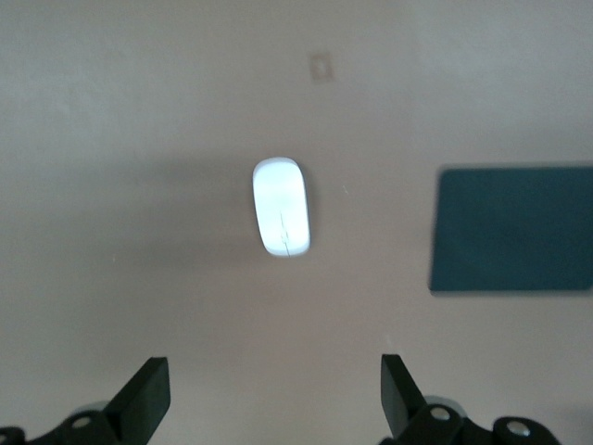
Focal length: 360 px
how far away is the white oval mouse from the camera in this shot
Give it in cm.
41 cm
